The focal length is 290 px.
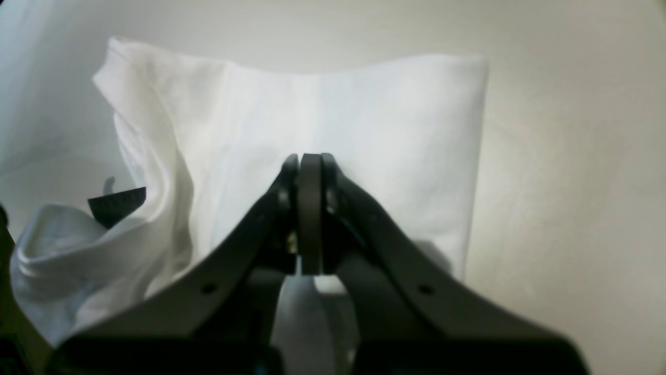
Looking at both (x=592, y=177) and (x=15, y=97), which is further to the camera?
(x=15, y=97)

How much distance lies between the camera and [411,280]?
60 millimetres

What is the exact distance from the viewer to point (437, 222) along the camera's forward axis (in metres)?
0.135

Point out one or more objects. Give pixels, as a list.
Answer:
- small dark label (116, 203)

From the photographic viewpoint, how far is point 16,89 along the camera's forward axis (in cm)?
31.9

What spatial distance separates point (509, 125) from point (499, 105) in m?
0.011

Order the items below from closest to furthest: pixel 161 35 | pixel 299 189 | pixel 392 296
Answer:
1. pixel 392 296
2. pixel 299 189
3. pixel 161 35

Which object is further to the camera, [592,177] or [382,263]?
[592,177]

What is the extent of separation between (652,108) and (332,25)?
6.65 inches

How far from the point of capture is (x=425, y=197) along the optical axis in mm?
135

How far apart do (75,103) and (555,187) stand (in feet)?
1.285

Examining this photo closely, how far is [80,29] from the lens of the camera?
0.930ft

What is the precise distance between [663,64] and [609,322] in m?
0.115

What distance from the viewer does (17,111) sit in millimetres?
315

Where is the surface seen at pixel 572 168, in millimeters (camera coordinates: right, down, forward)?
(110, -9, 131)

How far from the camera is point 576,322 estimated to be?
0.404 feet

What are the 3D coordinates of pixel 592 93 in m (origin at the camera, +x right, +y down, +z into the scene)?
(0.120, -0.044, 0.131)

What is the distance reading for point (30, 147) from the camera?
29.8cm
